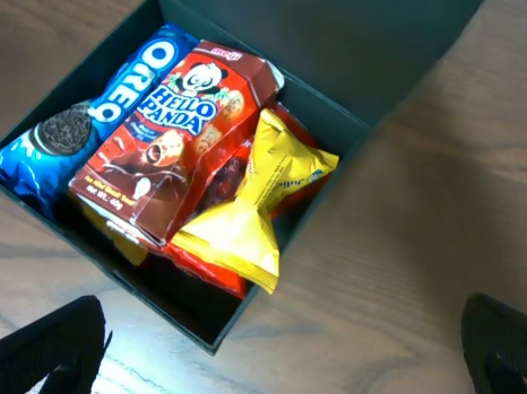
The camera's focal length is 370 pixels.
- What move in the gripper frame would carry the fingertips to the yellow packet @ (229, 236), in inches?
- left 1.1in, down 1.6in and forward 4.2in
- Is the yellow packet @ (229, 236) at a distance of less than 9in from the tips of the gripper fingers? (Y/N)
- Y
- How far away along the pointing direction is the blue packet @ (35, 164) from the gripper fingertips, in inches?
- 5.3in
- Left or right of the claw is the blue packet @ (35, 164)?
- left
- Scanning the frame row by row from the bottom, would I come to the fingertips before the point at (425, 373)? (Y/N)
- N
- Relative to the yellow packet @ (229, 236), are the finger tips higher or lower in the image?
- lower
